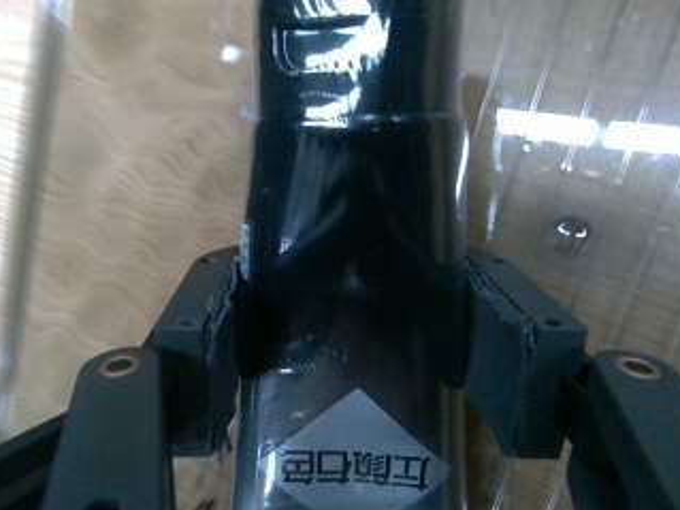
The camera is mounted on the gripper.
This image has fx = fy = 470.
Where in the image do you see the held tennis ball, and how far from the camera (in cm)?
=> No held tennis ball visible
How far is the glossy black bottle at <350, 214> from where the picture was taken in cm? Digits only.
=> 7.2
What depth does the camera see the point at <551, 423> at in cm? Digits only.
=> 7.5
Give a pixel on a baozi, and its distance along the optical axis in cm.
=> Baozi not found
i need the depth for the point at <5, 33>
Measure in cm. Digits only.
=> 18.5
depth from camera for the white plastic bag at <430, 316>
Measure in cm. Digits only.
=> Not in frame
